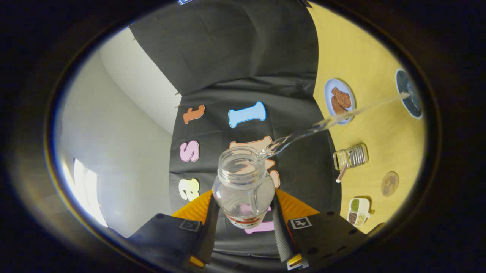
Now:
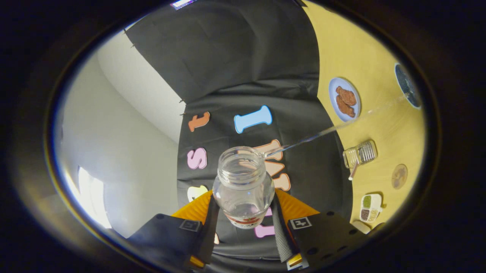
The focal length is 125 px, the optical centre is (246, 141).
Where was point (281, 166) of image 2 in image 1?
[272, 163]
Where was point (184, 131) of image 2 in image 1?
[178, 123]
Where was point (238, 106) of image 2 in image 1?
[233, 101]
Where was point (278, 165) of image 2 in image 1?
[269, 162]
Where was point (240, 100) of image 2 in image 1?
[235, 95]
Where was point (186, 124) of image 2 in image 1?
[181, 117]
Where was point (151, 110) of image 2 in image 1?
[147, 102]
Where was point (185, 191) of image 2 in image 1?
[176, 183]
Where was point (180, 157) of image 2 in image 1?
[173, 149]
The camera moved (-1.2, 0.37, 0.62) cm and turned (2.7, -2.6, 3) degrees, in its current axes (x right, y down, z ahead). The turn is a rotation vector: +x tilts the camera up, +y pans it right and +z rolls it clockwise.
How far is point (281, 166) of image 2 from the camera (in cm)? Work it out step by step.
Same point in image 1: (272, 163)
Lens distortion: too large to triangulate
Depth by eye ~ 68.5 cm
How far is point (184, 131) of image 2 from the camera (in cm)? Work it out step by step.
Same point in image 1: (178, 123)
Lens distortion: too large to triangulate
Depth by eye ~ 124.2 cm
